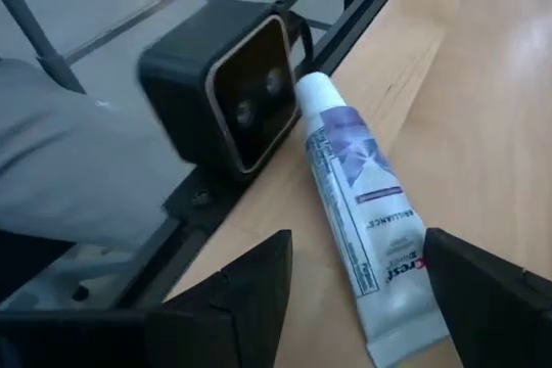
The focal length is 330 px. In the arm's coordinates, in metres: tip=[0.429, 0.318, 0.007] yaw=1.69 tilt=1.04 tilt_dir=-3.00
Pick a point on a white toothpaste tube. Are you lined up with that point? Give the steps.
White toothpaste tube: at (357, 216)
Going straight down, the gripper lands at: (357, 242)
Offset right in the picture ~ 0.000 m
Offset up in the picture ~ 0.001 m
Picture right, in the arm's axes = (cos(yaw), sin(yaw)) = (cos(1.69), sin(1.69)) = (-0.119, 0.993)
Picture up, in the arm's axes = (-sin(yaw), cos(yaw)) = (-0.993, -0.119)
Move = offset right * picture right + offset up * picture up = 0.000 * (-0.119, 0.993) + 0.001 * (-0.993, -0.119) = (-0.001, 0.000) m
Goal = tip + move = (0.429, 0.318) + (-0.001, 0.000) = (0.428, 0.318) m
Length of the move = sqrt((-0.001)**2 + 0.000**2) = 0.001 m
Lined up (within 0.02 m)? 0.001 < 0.02, so yes
